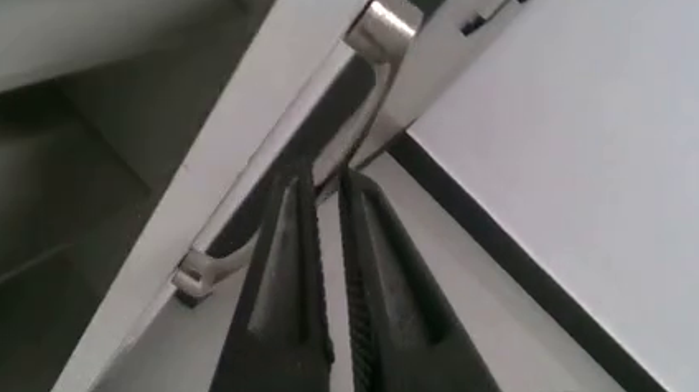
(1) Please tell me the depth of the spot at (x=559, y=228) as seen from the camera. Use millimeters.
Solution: Approximately 1386 millimeters.
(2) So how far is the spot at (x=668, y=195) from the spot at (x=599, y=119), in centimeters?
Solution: About 22.5 centimeters, straight-line.
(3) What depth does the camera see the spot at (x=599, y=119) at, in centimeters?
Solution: I'd say 126.7 centimeters.
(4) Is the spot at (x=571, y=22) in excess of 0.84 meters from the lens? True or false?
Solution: true
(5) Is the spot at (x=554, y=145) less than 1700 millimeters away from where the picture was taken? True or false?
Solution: true
